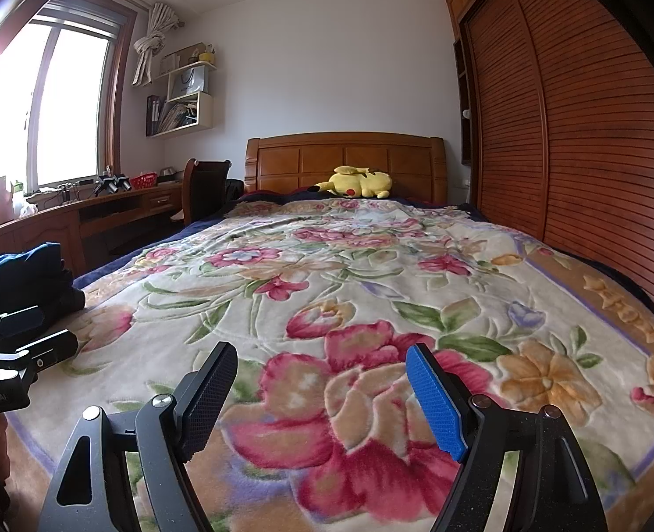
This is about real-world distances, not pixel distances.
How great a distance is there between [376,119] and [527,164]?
1150mm

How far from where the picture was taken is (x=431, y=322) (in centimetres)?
37.4

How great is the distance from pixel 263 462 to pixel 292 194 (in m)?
1.55

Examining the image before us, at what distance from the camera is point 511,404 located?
19.8 cm

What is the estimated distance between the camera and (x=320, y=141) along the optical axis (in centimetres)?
173.9

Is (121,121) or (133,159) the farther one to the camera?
(133,159)

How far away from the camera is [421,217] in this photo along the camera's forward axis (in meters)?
1.29

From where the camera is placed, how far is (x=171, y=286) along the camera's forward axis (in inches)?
19.81

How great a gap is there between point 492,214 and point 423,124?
2.868 ft

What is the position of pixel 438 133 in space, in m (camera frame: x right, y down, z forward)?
(0.808, -0.962, 1.675)

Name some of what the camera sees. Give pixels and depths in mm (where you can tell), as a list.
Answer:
- desk [83,213]
- blanket [367,283]: 517 mm

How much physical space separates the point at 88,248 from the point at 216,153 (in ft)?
4.14

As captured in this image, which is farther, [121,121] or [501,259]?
[121,121]

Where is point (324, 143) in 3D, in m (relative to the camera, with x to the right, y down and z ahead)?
(-0.013, -0.847, 1.737)

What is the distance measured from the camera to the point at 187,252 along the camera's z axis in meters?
0.77

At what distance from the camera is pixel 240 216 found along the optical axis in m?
1.37

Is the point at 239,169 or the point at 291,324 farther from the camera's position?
the point at 239,169

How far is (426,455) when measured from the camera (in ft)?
0.55
